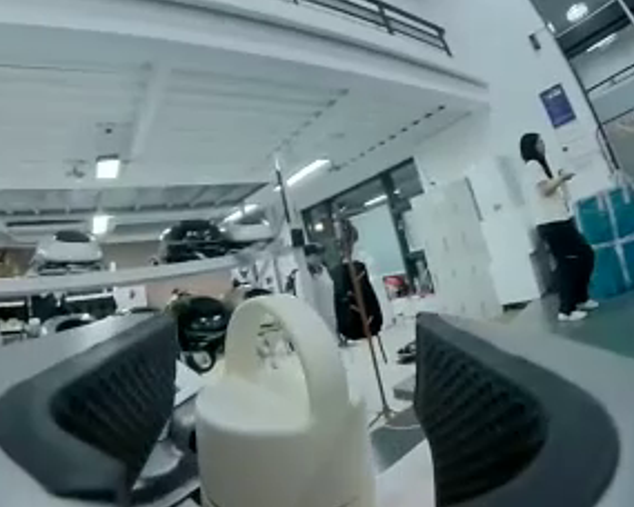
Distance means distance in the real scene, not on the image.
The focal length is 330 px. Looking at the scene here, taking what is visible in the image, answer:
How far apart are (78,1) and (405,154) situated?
4.60 metres

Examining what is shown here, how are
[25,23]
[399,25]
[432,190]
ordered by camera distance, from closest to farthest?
[25,23]
[399,25]
[432,190]

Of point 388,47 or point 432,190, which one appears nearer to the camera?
point 388,47

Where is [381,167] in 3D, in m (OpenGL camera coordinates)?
(1.065, 1.352, -5.313)

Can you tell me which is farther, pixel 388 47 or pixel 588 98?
pixel 588 98

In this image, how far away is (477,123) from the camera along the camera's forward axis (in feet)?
13.24

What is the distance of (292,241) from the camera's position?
187.6cm

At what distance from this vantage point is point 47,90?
1802 mm

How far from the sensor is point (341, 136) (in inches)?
170.11

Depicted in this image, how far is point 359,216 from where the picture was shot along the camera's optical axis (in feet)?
20.26

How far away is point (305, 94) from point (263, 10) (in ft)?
4.14

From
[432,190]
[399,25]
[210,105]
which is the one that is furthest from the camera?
[432,190]

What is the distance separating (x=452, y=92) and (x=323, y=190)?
3225mm

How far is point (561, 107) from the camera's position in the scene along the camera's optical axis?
10.463 ft

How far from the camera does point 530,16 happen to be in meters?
3.07

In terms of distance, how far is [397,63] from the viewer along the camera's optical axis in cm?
269.5

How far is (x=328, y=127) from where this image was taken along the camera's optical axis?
154.66 inches

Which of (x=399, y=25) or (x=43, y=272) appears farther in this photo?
(x=399, y=25)

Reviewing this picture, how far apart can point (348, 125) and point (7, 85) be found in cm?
359.3

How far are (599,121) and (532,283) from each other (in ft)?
6.41

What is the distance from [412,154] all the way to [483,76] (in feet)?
5.11

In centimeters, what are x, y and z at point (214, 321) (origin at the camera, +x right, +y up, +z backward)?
(-50.0, -35.1, -168.2)

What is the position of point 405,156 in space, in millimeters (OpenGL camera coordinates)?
(1403, 1446, -5002)
